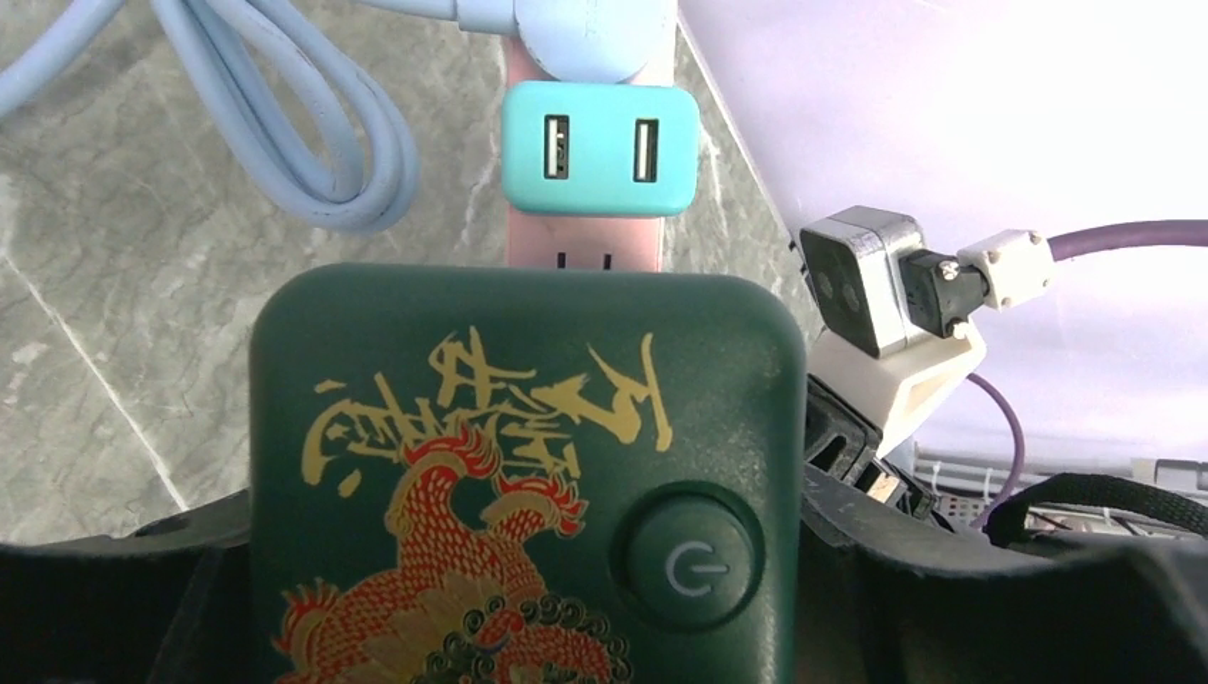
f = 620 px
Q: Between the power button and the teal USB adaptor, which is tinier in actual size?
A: power button
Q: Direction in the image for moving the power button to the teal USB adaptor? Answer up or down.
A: up
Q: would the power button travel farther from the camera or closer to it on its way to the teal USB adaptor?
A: farther
